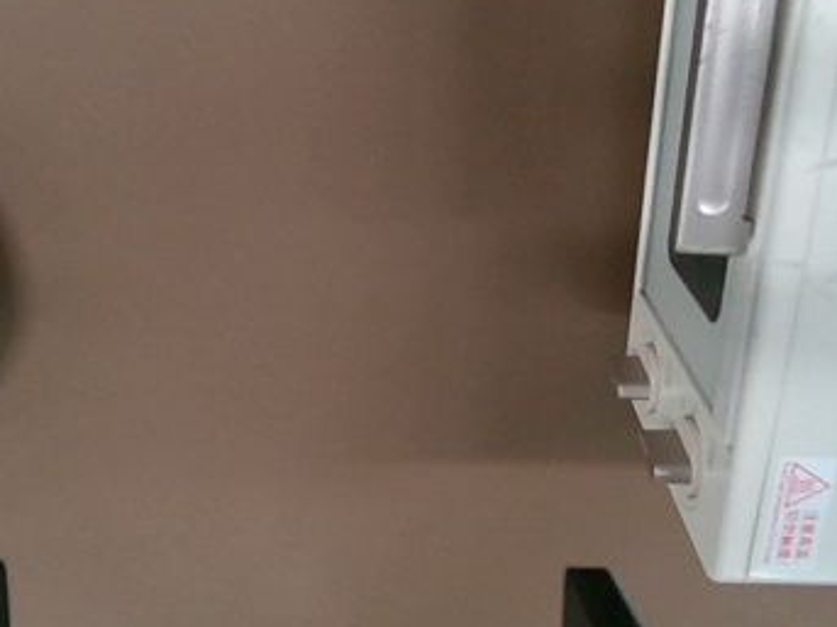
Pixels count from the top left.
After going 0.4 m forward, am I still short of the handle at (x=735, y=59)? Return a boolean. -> false
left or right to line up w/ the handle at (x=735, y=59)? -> The answer is right.
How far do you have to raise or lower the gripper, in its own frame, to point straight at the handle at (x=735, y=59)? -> Go 0.095 m up.
